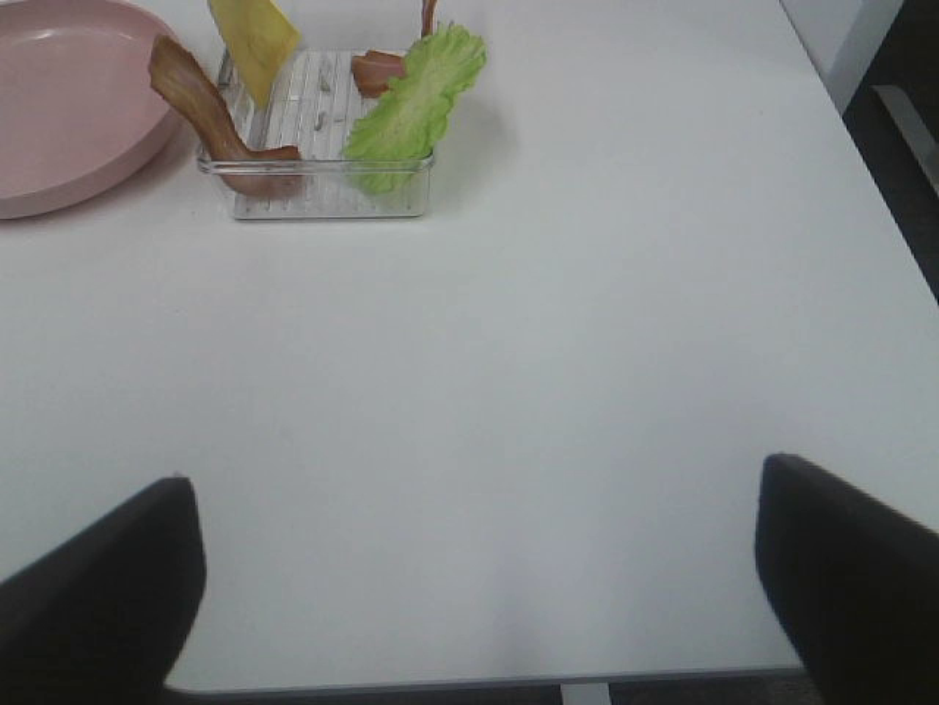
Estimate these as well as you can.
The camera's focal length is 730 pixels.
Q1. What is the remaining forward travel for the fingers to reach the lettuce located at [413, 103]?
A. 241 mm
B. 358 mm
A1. B. 358 mm

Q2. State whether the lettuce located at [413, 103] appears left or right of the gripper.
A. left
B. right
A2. A. left

